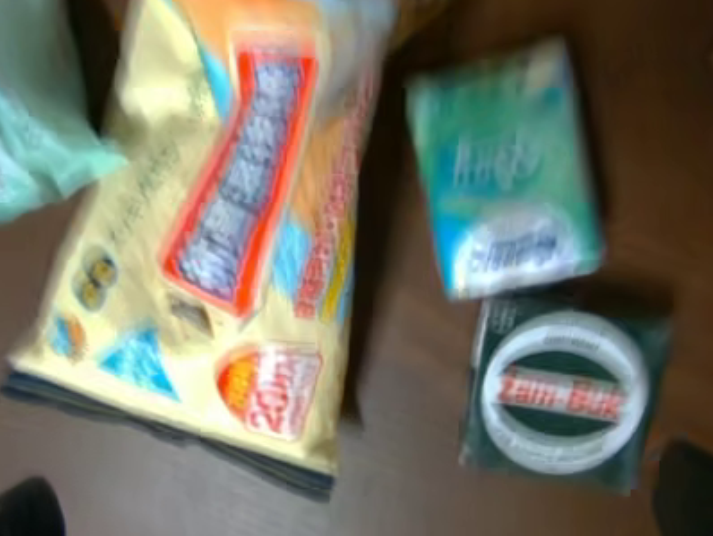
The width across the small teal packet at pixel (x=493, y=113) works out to 52 millimeters.
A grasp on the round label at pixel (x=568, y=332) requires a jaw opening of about 57 millimeters.
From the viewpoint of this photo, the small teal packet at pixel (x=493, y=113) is 190 millimeters away.
